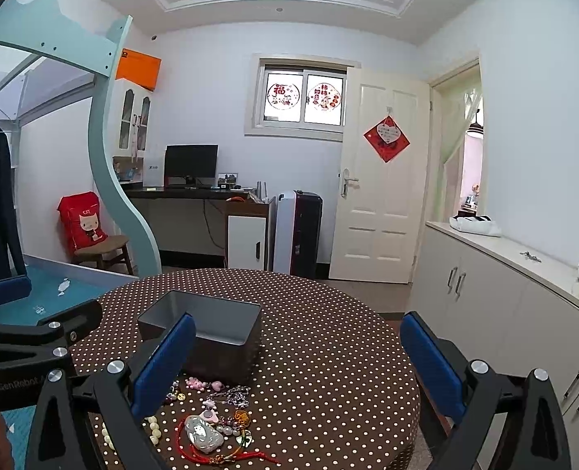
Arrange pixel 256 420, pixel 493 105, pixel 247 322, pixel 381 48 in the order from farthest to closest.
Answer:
pixel 381 48 → pixel 493 105 → pixel 247 322 → pixel 256 420

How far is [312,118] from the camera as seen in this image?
223.9cm

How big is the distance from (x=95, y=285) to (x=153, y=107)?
6.336 feet

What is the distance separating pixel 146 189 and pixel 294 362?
2.082 metres

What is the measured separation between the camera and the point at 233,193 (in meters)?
1.769

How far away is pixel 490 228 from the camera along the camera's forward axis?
3.383 feet

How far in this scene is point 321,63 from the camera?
2.013 metres

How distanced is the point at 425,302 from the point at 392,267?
1155 mm

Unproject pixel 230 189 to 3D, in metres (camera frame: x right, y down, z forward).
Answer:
(-0.459, -0.360, 1.927)

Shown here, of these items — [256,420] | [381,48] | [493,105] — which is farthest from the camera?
[381,48]

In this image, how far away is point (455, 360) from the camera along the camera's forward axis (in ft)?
0.221

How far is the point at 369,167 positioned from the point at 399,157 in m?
0.308

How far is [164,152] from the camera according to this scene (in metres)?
2.129

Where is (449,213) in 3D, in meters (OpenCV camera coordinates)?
(1.613, -0.233, 2.201)

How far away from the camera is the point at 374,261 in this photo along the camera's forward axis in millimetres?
2276

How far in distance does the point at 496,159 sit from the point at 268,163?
1.817 meters

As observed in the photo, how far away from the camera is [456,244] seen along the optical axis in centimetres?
95.0

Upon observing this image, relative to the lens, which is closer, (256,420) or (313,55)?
(256,420)

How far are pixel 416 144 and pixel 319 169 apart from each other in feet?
3.076

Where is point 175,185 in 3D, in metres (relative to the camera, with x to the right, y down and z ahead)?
(-1.049, -0.456, 2.138)

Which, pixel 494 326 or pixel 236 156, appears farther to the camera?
pixel 236 156

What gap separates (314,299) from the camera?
49.6cm

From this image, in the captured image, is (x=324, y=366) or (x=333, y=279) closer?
(x=324, y=366)
